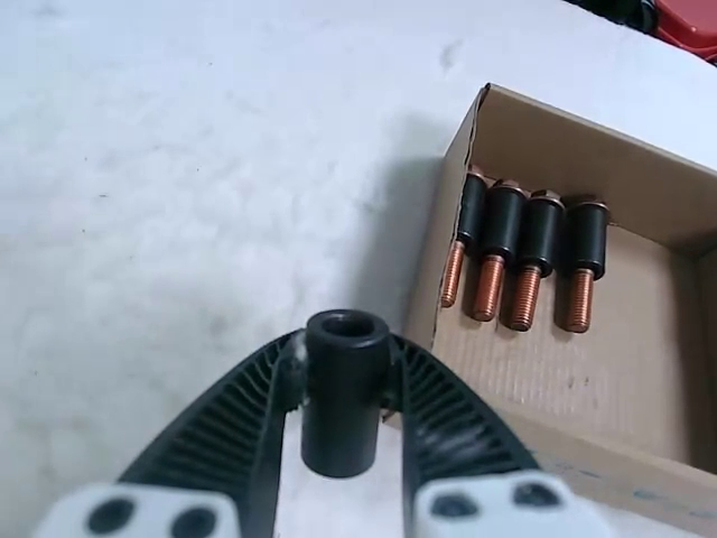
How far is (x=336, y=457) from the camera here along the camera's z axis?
0.132 meters

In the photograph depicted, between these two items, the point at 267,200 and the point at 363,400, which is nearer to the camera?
the point at 363,400

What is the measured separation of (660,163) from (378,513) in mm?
195

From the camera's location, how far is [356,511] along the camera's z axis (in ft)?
0.597

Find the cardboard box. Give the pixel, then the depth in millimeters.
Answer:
[583,146], 234 millimeters

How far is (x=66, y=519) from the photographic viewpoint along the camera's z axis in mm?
69

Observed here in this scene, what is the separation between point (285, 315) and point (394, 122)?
12.7cm

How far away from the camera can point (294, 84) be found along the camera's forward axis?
0.877ft

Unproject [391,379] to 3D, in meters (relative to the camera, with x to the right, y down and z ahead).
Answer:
(0.006, 0.027, 0.125)

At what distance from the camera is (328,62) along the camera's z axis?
0.281 m

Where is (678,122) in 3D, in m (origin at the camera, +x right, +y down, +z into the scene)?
(0.207, -0.097, 0.337)

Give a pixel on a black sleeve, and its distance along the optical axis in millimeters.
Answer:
(342, 393), 124 millimeters

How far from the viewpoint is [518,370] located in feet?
0.705

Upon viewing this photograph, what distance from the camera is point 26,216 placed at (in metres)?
0.199

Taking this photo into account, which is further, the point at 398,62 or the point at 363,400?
the point at 398,62

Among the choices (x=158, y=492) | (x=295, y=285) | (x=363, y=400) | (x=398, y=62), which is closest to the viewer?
(x=158, y=492)

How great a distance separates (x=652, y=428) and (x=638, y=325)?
48 mm

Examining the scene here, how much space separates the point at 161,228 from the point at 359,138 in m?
0.108

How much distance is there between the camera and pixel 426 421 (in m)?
0.097
